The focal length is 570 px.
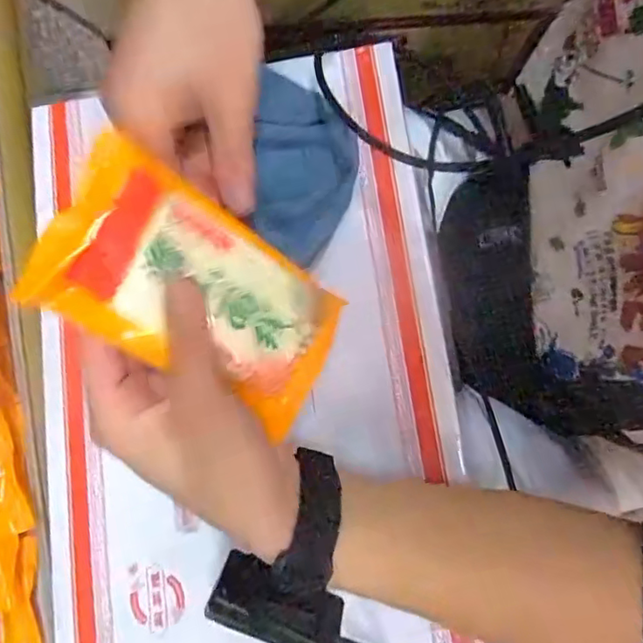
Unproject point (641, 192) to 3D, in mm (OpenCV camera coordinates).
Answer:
(171, -69, 299)

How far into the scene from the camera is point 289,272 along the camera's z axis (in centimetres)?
29.0

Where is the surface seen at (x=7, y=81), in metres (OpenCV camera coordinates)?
(-0.238, -0.182, 0.424)

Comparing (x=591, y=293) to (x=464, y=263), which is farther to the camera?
(x=464, y=263)

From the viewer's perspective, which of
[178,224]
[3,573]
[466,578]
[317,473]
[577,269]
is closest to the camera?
[178,224]

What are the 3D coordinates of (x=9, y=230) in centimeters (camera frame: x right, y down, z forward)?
(-24.8, -7.3, 44.8)

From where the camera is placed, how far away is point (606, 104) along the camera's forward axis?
0.309 meters

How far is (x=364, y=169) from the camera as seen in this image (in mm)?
389

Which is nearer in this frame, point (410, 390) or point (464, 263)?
point (410, 390)

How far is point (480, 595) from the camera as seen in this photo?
0.278 meters

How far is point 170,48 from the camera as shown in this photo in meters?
0.271

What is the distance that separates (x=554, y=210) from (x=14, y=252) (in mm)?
399

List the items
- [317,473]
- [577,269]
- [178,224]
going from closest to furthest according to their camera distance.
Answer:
[178,224]
[317,473]
[577,269]

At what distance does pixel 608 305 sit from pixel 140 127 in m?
0.280

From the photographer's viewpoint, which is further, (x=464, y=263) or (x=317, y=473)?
(x=464, y=263)

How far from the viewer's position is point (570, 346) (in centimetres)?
35.2

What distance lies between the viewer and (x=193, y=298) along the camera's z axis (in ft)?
0.879

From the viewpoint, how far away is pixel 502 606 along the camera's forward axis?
10.84 inches

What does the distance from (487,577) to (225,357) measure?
167 millimetres

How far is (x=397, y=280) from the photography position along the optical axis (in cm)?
39.8

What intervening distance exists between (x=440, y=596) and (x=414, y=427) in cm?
10.1

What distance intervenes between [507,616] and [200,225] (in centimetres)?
23.4

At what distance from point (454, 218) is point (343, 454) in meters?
0.200
